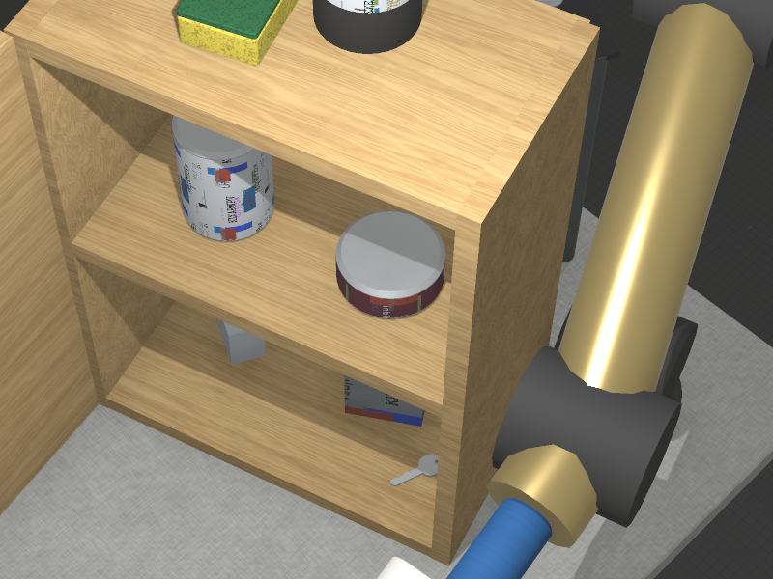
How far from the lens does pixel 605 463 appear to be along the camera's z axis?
1.15 meters

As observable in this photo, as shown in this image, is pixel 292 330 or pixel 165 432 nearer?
pixel 292 330

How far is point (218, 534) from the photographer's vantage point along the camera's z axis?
4.987ft

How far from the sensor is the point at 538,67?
3.892 ft

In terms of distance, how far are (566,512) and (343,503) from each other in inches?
15.95

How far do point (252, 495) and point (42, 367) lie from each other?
0.730 feet

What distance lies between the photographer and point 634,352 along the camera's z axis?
1.17 m

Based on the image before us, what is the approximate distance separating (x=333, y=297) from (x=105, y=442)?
1.077 feet

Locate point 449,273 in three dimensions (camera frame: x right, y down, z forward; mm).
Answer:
(50, -13, 1374)

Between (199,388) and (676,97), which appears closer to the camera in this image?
(676,97)

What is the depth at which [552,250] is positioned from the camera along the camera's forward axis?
1.37m

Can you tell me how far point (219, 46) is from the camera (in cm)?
118.0

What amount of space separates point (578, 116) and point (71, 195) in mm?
400

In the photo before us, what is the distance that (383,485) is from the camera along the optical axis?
5.020 ft

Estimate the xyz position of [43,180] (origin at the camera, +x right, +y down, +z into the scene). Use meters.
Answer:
(-0.261, -0.083, 1.323)

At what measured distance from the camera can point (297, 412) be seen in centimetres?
157.2

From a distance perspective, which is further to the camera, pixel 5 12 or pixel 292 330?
pixel 5 12
